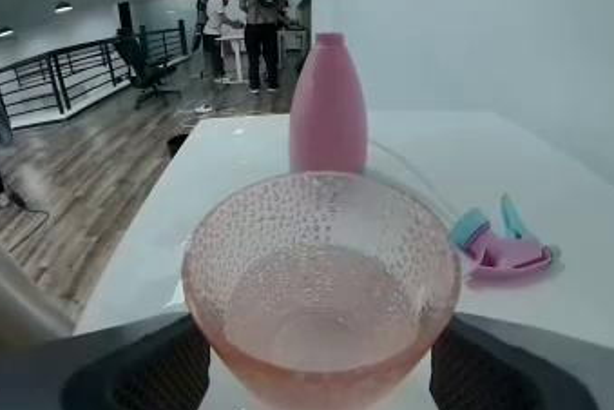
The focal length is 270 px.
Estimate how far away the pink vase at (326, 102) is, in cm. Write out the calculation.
Actual span ≈ 6.5 cm
Edges: (292, 102), (363, 102)
Span in pixels = 363 − 292 = 71 px
Distance = focal length × actual span / span in pixels = 270 × 6.5 / 71 = 24.7 cm
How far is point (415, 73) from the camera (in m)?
0.986
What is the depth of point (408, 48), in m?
1.025
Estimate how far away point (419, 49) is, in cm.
93.8
